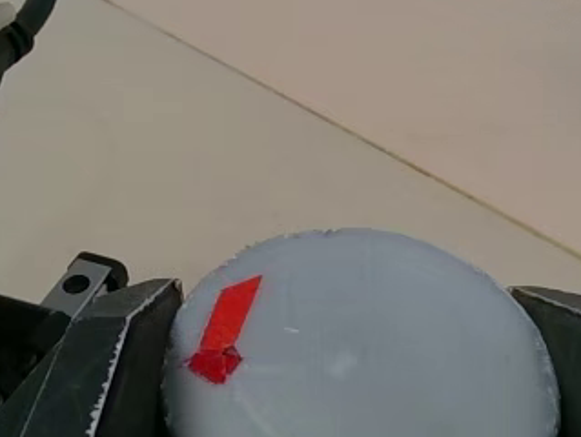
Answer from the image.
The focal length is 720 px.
Looking at this photo, would you say the surface at x=10, y=359 is nearer to the camera than the surface at x=144, y=417? Return a boolean. Answer: false
depth of the surface at x=370, y=132
Measure in mm. No need to be exact. Answer: 429
How far does the camera sit from the surface at x=35, y=335 (mm)? No need to be exact. Answer: 149
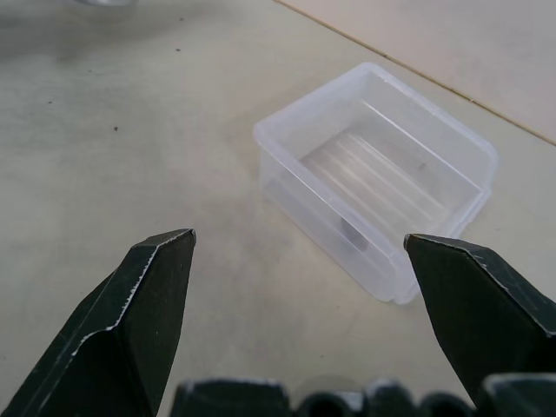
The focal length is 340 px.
Looking at this photo, would you say the surface at x=520, y=313 is nearer to the camera than the surface at x=317, y=146? Return a boolean. Answer: true
depth of the surface at x=274, y=149
Measure in mm. No need to be exact. Answer: 167
How far does the camera sit from the surface at x=287, y=226 (mm)? No need to be exact. Answer: 187
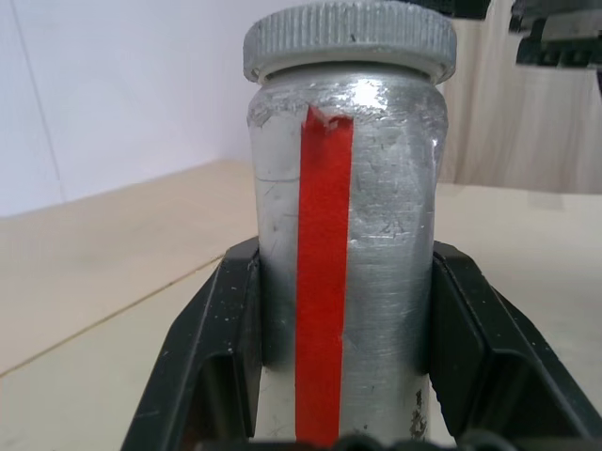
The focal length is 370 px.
Looking at this photo, would you say the surface at x=306, y=306 is nearer to the camera than the surface at x=572, y=103? Return a boolean. Answer: true
depth of the surface at x=525, y=329
Measure in mm. No need to be exact. Answer: 63
How far does the camera sit from the surface at x=425, y=370 (mm)? No need to be exact. Answer: 81
